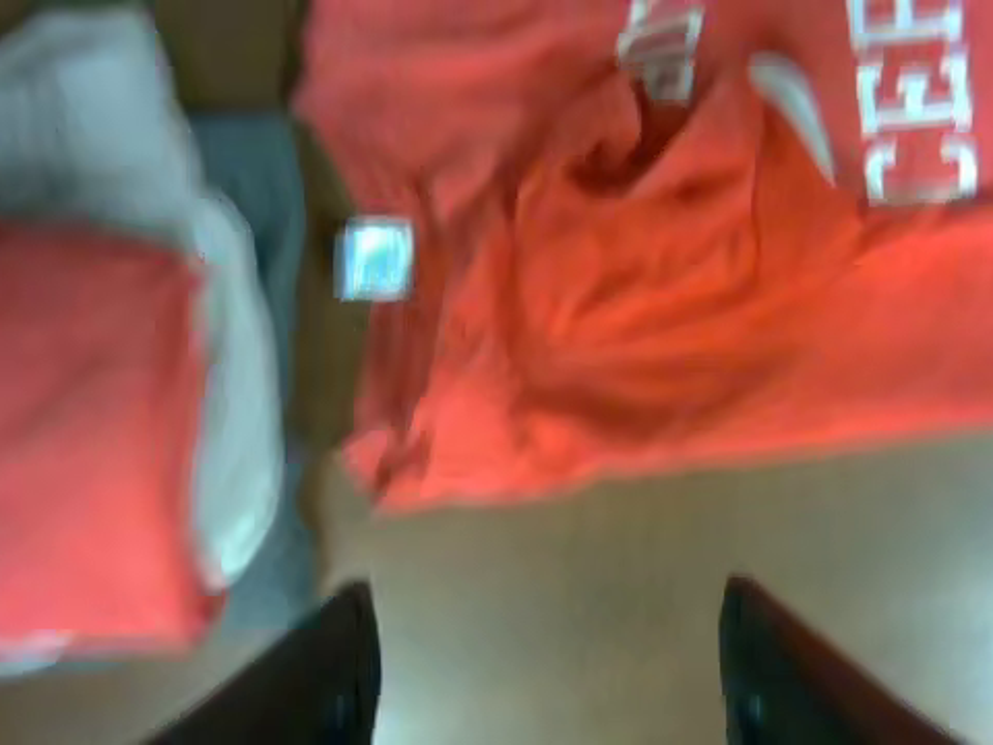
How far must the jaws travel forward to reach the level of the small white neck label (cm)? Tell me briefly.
Approx. 27.3 centimetres.
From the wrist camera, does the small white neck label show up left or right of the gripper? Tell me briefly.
Should be left.
